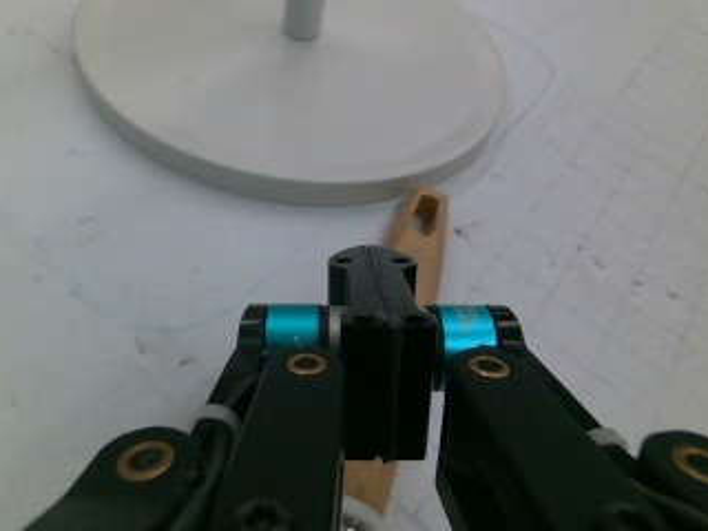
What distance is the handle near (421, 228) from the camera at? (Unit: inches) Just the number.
7.1
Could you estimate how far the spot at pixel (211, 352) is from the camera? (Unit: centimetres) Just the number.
14.6
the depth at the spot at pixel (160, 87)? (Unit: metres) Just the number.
0.192
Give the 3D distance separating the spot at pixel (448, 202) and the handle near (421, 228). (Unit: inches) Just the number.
0.7
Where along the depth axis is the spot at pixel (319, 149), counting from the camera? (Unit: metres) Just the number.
0.190
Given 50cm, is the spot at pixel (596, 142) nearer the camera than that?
yep
